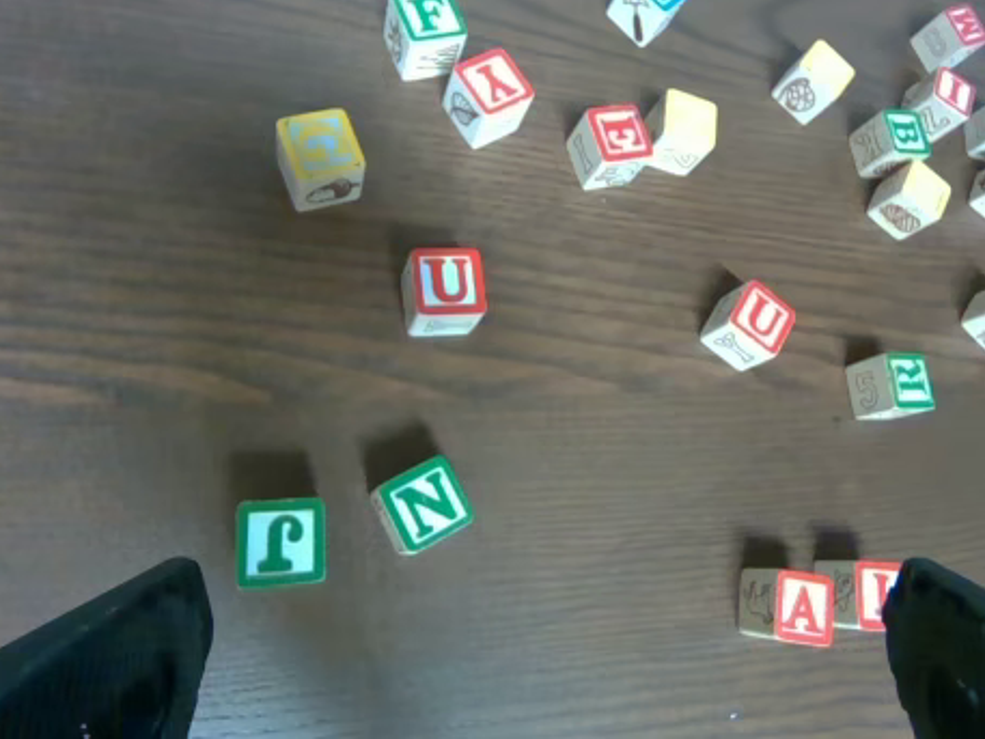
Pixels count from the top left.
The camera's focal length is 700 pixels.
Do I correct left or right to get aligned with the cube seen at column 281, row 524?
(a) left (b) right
(a) left
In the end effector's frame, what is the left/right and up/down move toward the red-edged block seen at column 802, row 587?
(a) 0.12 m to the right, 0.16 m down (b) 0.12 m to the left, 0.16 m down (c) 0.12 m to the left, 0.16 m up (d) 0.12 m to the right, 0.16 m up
(a) 0.12 m to the right, 0.16 m down
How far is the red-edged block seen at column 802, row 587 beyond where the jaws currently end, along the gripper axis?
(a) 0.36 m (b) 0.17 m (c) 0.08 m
(b) 0.17 m
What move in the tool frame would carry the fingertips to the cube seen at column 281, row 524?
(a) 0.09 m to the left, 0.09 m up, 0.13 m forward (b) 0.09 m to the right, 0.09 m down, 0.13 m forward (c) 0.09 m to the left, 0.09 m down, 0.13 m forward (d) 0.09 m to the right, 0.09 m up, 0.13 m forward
(c) 0.09 m to the left, 0.09 m down, 0.13 m forward
